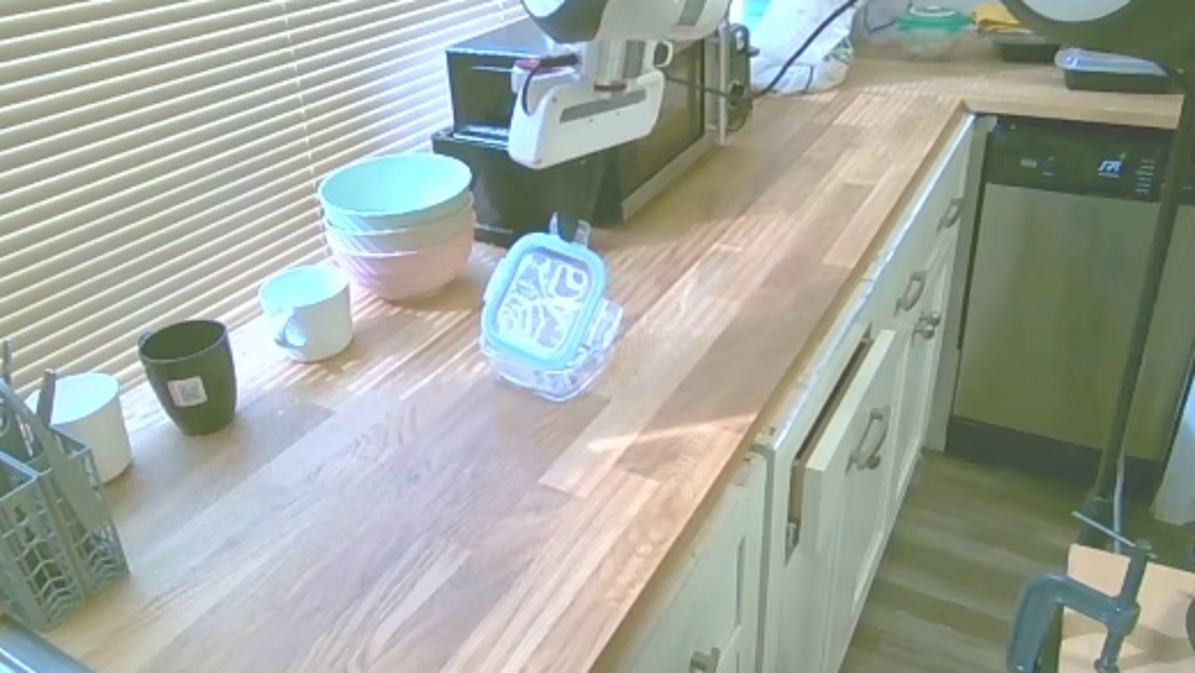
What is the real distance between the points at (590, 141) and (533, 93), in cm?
9.5
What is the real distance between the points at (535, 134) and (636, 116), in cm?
15.5
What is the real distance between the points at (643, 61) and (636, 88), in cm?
6.0
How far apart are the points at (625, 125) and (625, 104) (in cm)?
2.2
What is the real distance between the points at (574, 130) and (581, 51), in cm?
7.1
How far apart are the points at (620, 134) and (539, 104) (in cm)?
13.5
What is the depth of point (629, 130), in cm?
90.6
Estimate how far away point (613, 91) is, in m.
0.835
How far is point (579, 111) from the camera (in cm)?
83.0
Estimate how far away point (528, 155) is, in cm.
80.2
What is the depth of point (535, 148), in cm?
79.7
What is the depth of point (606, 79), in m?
0.813
